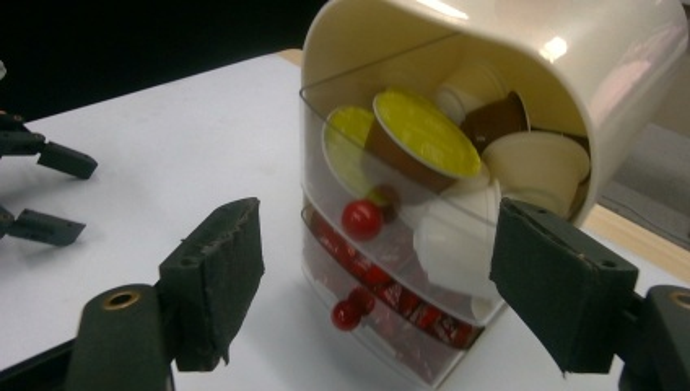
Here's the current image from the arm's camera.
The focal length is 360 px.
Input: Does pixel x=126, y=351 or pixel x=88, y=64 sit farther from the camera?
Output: Pixel x=88, y=64.
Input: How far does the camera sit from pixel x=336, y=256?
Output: 19 centimeters.
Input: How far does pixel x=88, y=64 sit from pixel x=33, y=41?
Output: 6 centimeters.
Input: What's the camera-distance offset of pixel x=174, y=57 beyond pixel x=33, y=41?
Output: 11 centimeters.
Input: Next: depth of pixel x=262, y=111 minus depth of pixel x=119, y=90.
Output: -10 centimeters.
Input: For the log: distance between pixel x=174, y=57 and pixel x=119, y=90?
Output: 10 centimeters.
